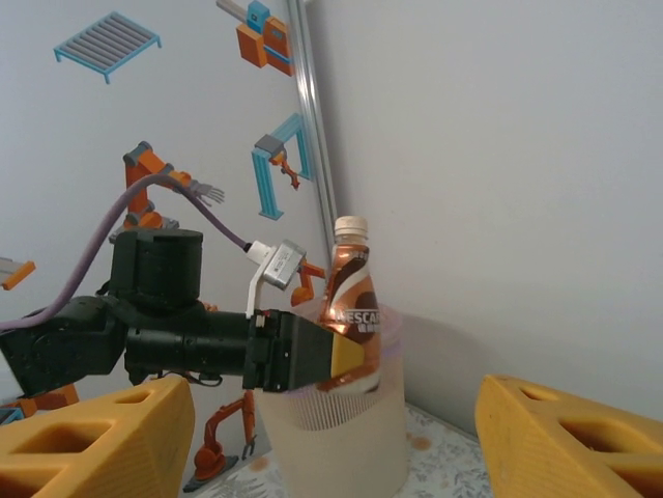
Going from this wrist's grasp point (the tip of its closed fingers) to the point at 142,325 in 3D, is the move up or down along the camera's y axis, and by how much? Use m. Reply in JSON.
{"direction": "down", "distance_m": 0.030}

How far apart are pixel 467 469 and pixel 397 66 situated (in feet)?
2.473

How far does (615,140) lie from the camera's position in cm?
52.2

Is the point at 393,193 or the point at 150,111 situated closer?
the point at 150,111

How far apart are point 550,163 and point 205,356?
0.539 meters

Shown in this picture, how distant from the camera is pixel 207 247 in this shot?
0.822 meters

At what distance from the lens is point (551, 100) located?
1.873ft

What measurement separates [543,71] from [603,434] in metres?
0.626

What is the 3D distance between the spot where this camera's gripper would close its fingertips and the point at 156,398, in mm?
38

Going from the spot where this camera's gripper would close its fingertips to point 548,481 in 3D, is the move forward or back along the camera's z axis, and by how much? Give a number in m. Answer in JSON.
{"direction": "back", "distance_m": 0.028}

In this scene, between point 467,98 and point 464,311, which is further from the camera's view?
point 464,311

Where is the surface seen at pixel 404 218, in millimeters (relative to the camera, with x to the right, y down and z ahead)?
(152, -63, 866)

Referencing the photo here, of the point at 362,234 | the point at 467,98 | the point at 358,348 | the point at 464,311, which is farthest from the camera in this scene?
the point at 464,311

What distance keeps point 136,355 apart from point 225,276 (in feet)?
1.698

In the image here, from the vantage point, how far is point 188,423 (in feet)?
0.302

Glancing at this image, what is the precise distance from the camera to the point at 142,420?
7.2 centimetres

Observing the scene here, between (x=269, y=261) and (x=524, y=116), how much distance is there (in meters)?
0.466

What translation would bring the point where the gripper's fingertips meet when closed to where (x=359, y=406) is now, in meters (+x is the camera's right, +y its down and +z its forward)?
(0.041, 0.203, 0.518)

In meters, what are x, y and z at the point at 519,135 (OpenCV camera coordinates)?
(0.286, -0.172, 0.621)

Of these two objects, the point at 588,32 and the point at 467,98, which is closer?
the point at 588,32

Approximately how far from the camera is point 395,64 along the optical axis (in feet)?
2.559

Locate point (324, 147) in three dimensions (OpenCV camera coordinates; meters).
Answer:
(-0.018, -0.230, 0.939)

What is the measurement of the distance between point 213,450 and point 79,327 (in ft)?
2.213

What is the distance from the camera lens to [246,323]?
0.355m

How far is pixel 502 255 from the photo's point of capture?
2.287 feet

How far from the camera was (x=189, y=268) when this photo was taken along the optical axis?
13.57 inches

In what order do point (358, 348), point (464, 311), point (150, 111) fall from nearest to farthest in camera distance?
point (358, 348), point (150, 111), point (464, 311)
